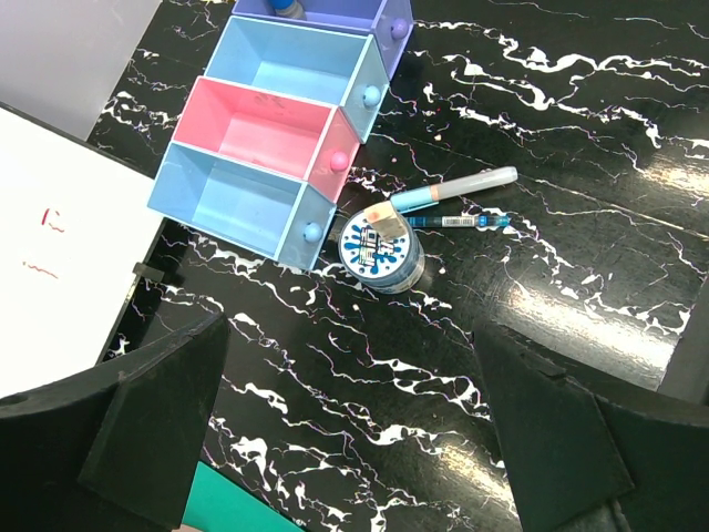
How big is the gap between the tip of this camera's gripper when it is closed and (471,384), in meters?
0.27

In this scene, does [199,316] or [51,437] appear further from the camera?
[199,316]

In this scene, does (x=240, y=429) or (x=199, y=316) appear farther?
(x=199, y=316)

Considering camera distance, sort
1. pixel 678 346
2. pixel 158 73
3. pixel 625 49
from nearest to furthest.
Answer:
pixel 678 346 < pixel 625 49 < pixel 158 73

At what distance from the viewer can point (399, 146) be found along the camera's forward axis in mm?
445

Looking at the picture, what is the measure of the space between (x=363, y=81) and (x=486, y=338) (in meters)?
0.34

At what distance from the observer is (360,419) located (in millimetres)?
401

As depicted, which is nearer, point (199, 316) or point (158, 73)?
point (199, 316)

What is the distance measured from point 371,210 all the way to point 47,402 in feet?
0.82

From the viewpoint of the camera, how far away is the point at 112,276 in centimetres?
46.3

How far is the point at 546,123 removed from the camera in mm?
407

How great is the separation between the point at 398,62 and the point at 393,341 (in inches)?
11.57

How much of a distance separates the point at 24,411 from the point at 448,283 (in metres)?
0.36

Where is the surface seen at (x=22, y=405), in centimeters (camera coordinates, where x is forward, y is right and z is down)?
(7.0, -5.4, 2.2)

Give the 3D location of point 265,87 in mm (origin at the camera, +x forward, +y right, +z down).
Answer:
(503, -106, -214)

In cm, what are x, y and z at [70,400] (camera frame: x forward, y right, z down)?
(7.4, -4.9, 2.3)

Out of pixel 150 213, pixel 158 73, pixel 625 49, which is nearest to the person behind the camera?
pixel 625 49

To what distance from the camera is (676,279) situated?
35.2 cm

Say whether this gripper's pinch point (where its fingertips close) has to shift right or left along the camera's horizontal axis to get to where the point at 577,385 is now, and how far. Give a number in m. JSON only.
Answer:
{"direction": "right", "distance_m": 0.047}

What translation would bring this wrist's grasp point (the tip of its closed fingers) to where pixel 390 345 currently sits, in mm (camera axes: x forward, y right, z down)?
(258, 34, 51)

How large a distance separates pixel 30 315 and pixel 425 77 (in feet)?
1.56

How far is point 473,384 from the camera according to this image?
1.247ft

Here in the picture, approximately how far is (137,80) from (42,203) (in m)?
0.23

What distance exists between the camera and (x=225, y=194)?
0.49 m

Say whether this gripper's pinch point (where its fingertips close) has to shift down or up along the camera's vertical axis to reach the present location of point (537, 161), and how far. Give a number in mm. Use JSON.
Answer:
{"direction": "up", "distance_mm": 121}

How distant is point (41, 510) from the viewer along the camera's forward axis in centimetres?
6.6

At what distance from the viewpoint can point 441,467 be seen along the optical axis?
37.4cm
